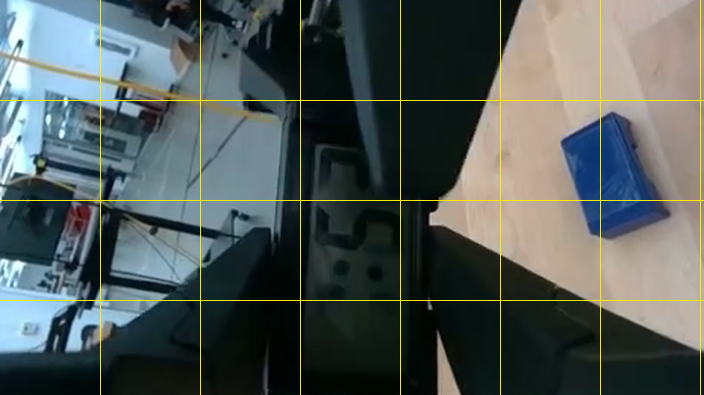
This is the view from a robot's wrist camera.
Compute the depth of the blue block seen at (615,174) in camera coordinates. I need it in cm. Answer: 25.7 centimetres.
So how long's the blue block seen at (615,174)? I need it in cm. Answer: 6.3 centimetres.
